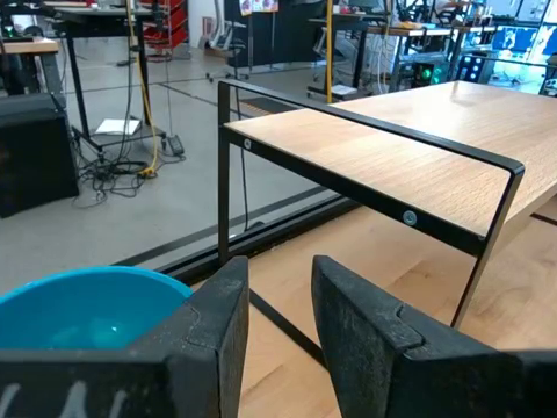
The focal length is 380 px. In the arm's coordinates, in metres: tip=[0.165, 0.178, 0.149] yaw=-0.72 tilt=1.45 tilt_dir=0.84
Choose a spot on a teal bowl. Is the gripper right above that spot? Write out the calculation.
Teal bowl: pixel (65, 308)
Where the gripper would land: below the picture
Error right in the picture ~ -0.132 m
Error up in the picture ~ 0.109 m
Picture right, in the arm's axes = (cos(yaw), sin(yaw)) = (cos(-0.72), sin(-0.72)) = (0.752, -0.659)
Picture up, in the arm's axes = (-sin(yaw), cos(yaw)) = (0.659, 0.752)
Move = error right * picture right + error up * picture up = -0.132 * (0.752, -0.659) + 0.109 * (0.659, 0.752) = (-0.027, 0.169) m
New position = tip + move = (0.165, 0.178) + (-0.027, 0.169) = (0.138, 0.347) m
Distance to move = sqrt((-0.027)**2 + 0.169**2) = 0.171 m
Lined up (within 0.02 m)? 0.171 >= 0.02, so no
